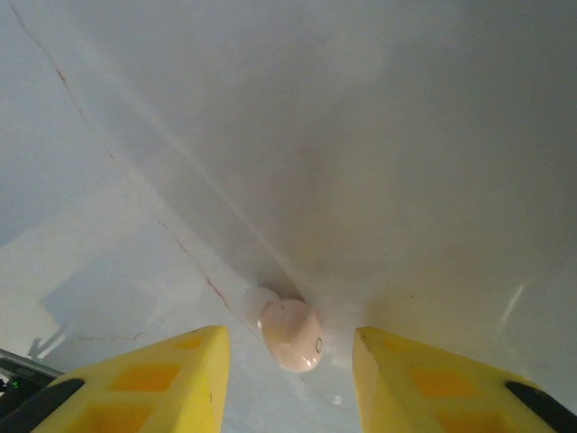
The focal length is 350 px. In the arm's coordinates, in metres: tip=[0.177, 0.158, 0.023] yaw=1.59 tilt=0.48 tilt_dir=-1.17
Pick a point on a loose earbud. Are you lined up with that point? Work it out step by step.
Loose earbud: pixel (290, 336)
Going straight down, the gripper lands at: (291, 343)
Error right in the picture ≈ 0.001 m
Error up in the picture ≈ 0.006 m
Picture right, in the arm's axes = (cos(yaw), sin(yaw)) = (cos(1.59), sin(1.59)) = (-0.019, 1.000)
Picture up, in the arm's axes = (-sin(yaw), cos(yaw)) = (-1.000, -0.019)
Move = error right × picture right + error up × picture up = 0.001 × (-0.019, 1.000) + 0.006 × (-1.000, -0.019) = (-0.006, 0.001) m
New position = tip + move = (0.177, 0.158) + (-0.006, 0.001) = (0.171, 0.159) m
Distance to move = √((-0.006)² + 0.001²) = 0.006 m
Lined up (within 0.02 m)? 0.006 < 0.02, so yes
